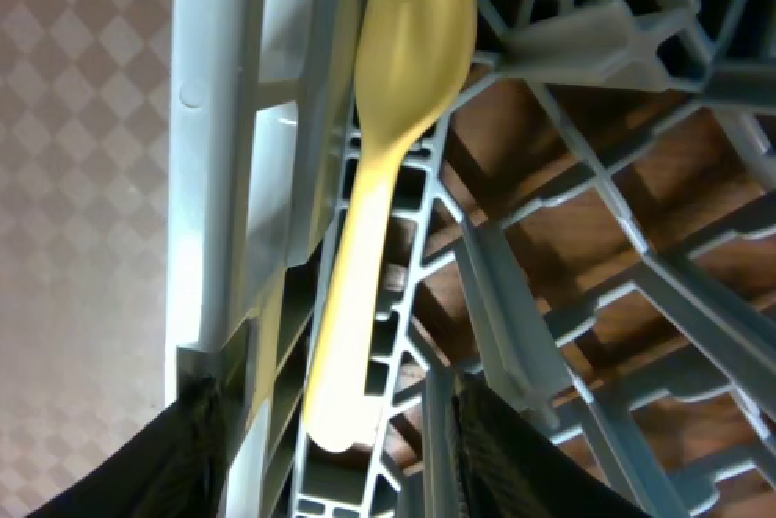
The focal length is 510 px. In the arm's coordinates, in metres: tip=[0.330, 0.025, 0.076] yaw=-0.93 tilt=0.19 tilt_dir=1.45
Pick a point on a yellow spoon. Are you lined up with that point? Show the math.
Yellow spoon: at (417, 33)
Going straight down, the gripper lands at: (356, 292)
Gap right in the image ≈ 0.015 m
Gap up in the image ≈ 0.071 m
Image right, in the arm's axes = (cos(yaw), sin(yaw)) = (cos(-0.93), sin(-0.93)) = (0.598, -0.802)
Image up, in the arm's axes = (-sin(yaw), cos(yaw)) = (0.802, 0.598)
Move = gap right × image right + gap up × image up = 0.015 × (0.598, -0.802) + 0.071 × (0.802, 0.598) = (0.066, 0.030) m
Goal = tip + move = (0.330, 0.025) + (0.066, 0.030) = (0.396, 0.055) m
Distance to move = √(0.066² + 0.030²) = 0.072 m
Lined up (within 0.02 m)? 0.072 ≥ 0.02, so no
